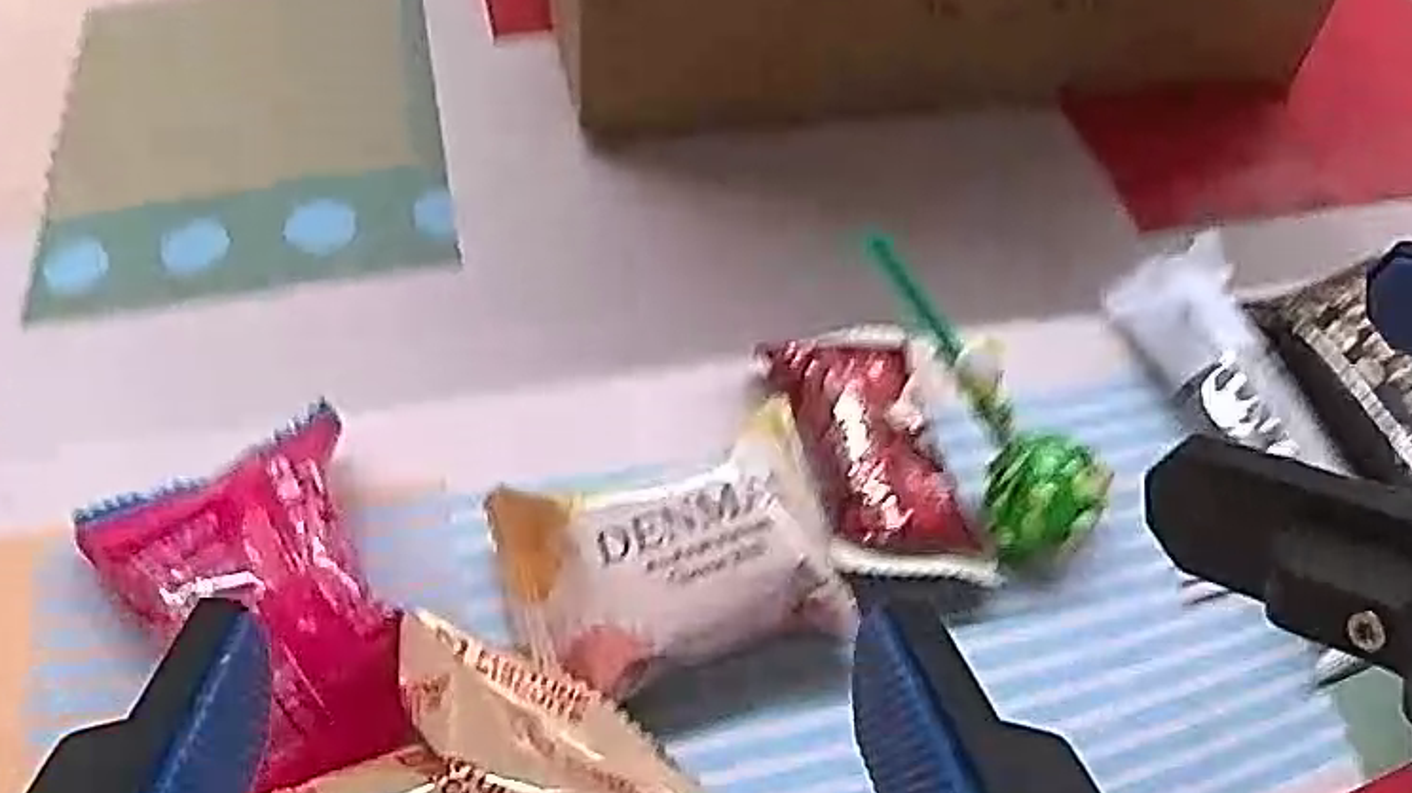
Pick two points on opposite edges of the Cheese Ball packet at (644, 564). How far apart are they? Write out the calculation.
True size ≈ 5.8 cm
Endpoints: (509, 604), (822, 512)
Size in the image = √((822 - 509)² + (604 - 512)²) = 326 px
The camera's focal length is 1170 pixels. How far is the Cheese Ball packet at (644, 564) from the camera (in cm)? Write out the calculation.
Distance from the camera = focal length × true size / size in the image = 1170 × 5.8 / 326 = 20.8 cm
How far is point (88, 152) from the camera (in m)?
0.296
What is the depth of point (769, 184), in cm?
28.2
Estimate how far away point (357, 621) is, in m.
0.183
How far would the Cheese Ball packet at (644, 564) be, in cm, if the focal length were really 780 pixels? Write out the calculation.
Distance from the camera = focal length × true size / size in the image = 780 × 5.8 / 326 = 13.9 cm
